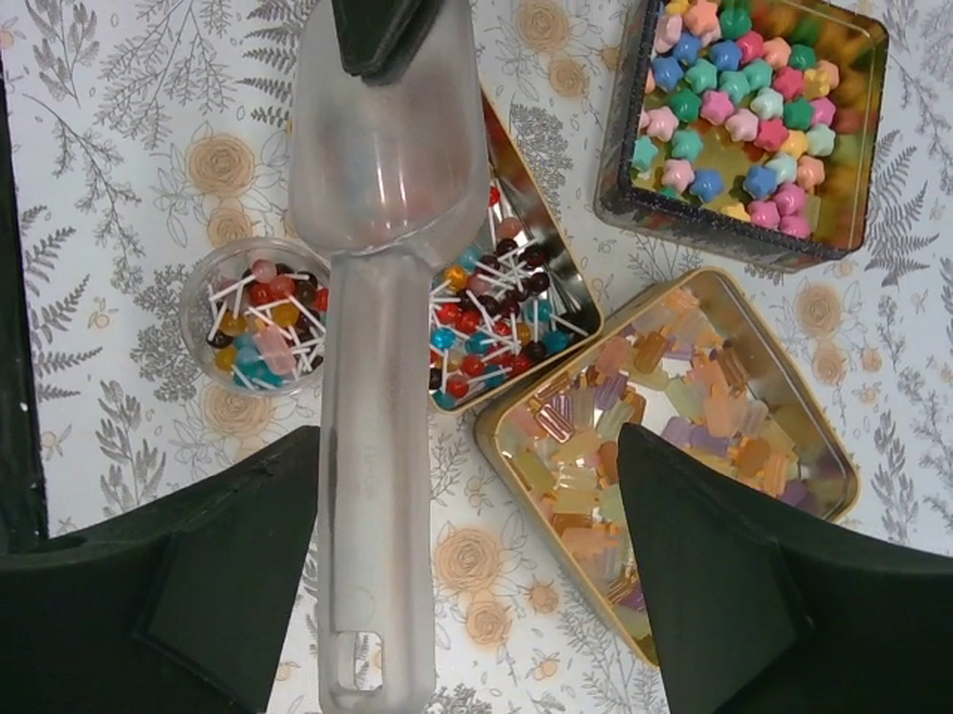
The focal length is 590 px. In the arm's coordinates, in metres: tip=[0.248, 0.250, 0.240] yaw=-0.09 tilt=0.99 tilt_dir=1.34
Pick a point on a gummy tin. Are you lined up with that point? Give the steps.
Gummy tin: at (547, 438)
Where the gripper would land if lowered straight down: (401, 431)
Gap right in the picture ≈ 0.091 m
Gap up in the picture ≈ -0.003 m
Picture right, in the arm's axes = (cos(yaw), sin(yaw)) = (cos(-0.09), sin(-0.09)) = (0.996, -0.090)
Picture up, in the arm's axes = (-sin(yaw), cos(yaw)) = (0.090, 0.996)
Move = gap right * picture right + gap up * picture up = 0.091 * (0.996, -0.090) + (-0.003) * (0.090, 0.996) = (0.090, -0.011) m
Goal = tip + move = (0.248, 0.250) + (0.090, -0.011) = (0.338, 0.239) m
Distance to move = sqrt(0.090^2 + (-0.011)^2) = 0.091 m
Lined up (within 0.02 m)? 0.091 >= 0.02, so no
